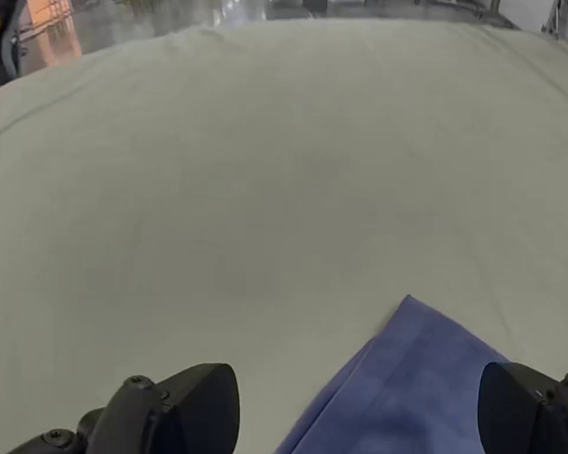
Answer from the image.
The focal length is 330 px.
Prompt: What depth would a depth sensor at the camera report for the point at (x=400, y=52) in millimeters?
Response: 397 millimetres

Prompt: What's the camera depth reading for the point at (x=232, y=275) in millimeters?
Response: 188 millimetres

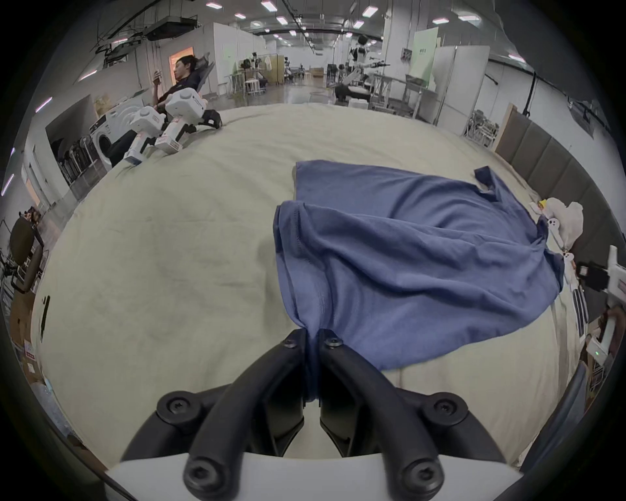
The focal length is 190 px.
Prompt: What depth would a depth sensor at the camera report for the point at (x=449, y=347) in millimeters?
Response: 128 millimetres

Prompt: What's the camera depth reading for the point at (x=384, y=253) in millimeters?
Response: 165 millimetres

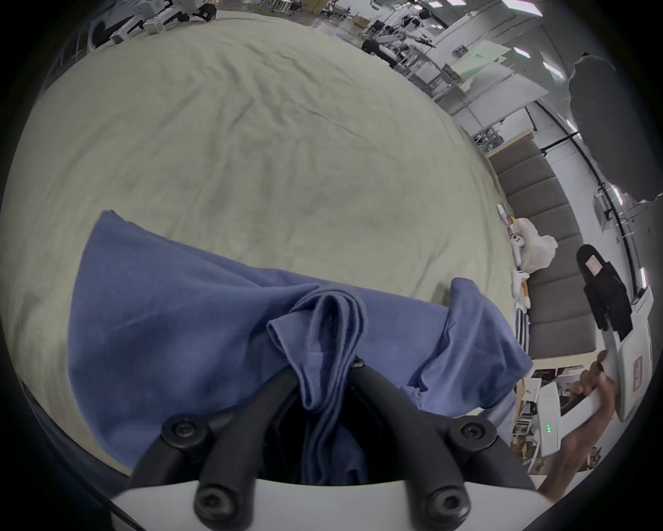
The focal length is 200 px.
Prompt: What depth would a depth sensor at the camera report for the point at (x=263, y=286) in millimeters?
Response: 107 millimetres

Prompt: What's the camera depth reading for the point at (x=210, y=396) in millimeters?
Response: 75 millimetres

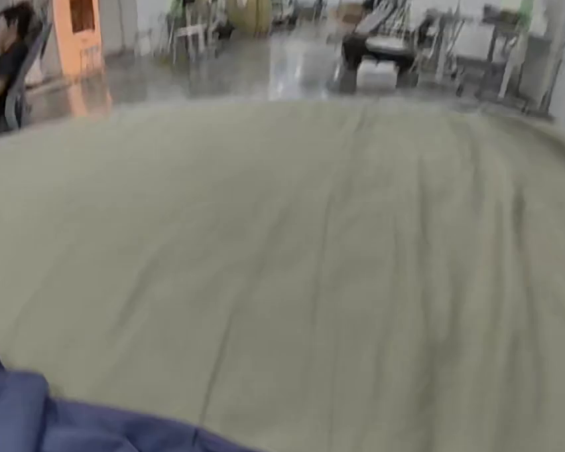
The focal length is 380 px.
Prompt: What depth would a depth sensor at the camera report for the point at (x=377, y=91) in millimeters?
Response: 2931 millimetres

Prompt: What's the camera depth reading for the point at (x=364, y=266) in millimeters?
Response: 297 millimetres

